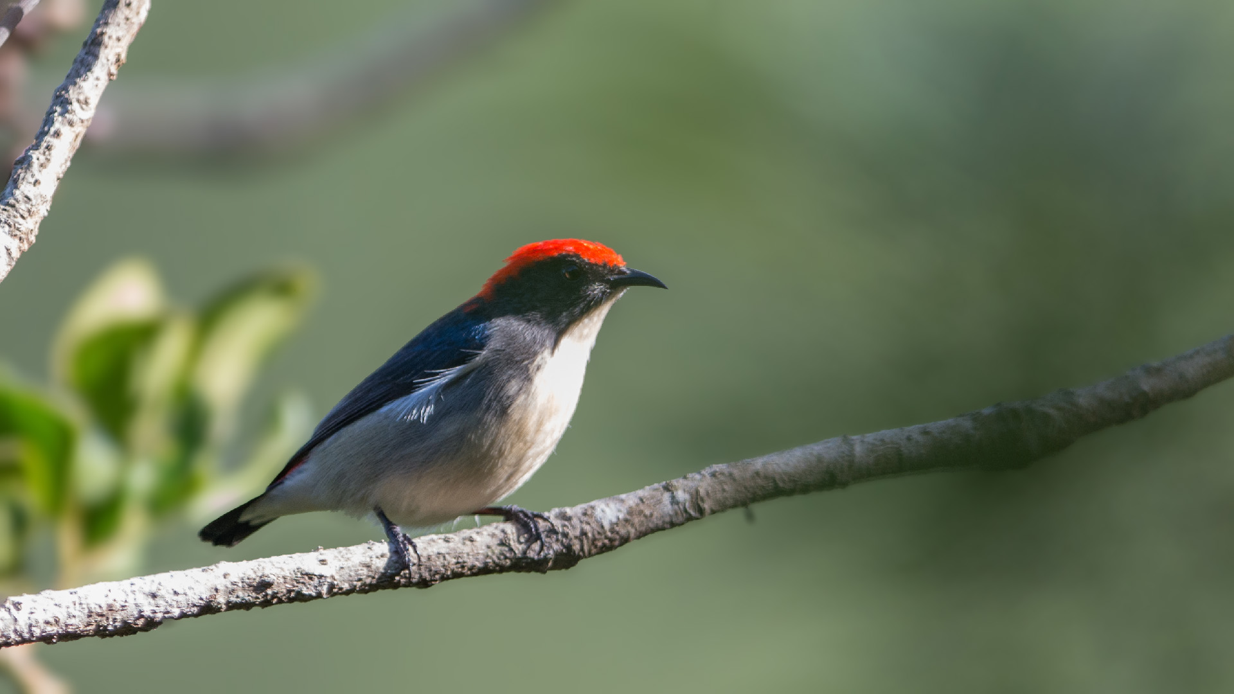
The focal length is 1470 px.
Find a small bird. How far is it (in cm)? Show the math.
Position in the image: (458, 405)
Edges: (229, 546), (628, 268)
Size in pixels = √((628 - 229)² + (546 - 268)²) = 486 px
Real size ≈ 8.0 cm
Distance = focal length · real size / size in pixels = 1470 · 8.0 / 486 = 24.2 cm
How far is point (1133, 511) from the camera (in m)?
0.155
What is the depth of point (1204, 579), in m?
0.152
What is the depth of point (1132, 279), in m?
0.160
